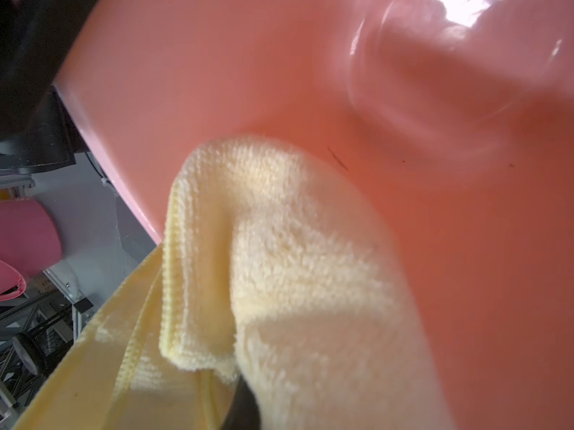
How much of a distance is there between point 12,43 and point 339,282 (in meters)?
0.105

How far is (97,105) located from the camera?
7.9 centimetres

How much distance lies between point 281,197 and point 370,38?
159 millimetres

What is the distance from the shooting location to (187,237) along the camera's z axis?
70 millimetres

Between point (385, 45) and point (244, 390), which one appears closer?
point (244, 390)

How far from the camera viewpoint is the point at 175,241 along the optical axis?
7.0cm

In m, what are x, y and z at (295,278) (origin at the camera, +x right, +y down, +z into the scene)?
(0.002, 0.016, 0.065)

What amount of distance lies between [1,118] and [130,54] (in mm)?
41

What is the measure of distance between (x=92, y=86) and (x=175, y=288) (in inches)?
2.72

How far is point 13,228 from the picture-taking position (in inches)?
17.84

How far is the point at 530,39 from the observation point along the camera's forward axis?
5.91 inches

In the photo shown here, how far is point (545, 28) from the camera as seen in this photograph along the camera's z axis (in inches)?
5.73

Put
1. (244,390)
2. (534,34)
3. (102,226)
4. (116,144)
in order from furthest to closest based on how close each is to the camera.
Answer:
(102,226)
(534,34)
(116,144)
(244,390)

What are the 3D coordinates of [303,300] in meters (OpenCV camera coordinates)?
(0.004, 0.021, 0.064)

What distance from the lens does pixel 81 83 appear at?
7.4 centimetres

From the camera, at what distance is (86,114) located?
3.08 inches

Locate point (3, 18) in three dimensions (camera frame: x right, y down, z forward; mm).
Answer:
(-75, -49, 58)

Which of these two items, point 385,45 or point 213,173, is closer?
point 213,173

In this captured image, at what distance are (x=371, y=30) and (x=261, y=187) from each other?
160 mm

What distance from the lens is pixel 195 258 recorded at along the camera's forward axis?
71 millimetres

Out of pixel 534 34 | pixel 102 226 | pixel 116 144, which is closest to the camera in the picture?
pixel 116 144

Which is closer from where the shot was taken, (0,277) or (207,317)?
(207,317)
